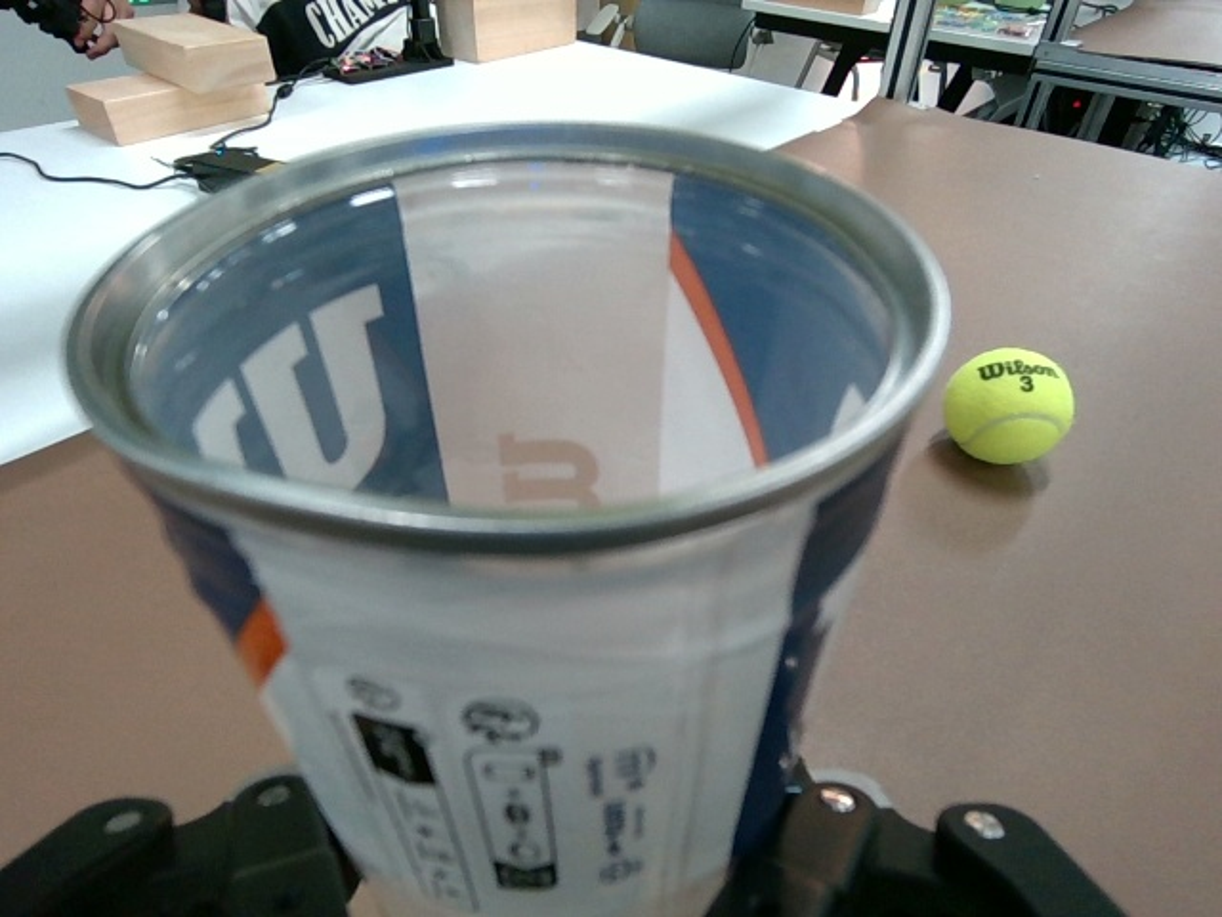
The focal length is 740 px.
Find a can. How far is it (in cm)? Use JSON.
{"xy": [518, 631], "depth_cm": 7.0}
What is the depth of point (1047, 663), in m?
0.330
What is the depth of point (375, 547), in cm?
6.4
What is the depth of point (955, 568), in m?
0.374
